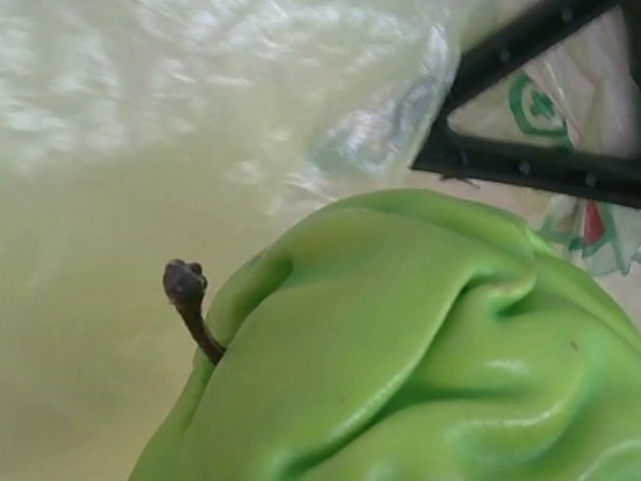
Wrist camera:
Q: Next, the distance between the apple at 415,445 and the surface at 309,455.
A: 1.1 cm
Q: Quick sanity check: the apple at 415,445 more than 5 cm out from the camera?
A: Yes
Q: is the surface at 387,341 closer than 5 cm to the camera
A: No
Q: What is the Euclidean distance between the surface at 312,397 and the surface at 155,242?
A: 23.7 cm
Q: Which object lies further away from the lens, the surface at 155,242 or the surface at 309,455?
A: The surface at 155,242
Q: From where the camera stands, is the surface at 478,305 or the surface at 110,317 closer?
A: The surface at 478,305
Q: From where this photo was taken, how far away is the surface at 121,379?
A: 27.5 cm
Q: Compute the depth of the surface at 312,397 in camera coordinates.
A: 6.6 cm
